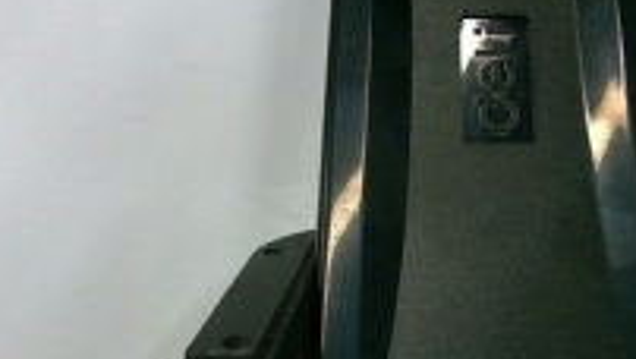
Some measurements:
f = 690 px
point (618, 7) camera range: 3.5in
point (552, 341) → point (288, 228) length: 2.4in
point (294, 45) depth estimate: 5.5in
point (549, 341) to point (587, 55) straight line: 1.5in
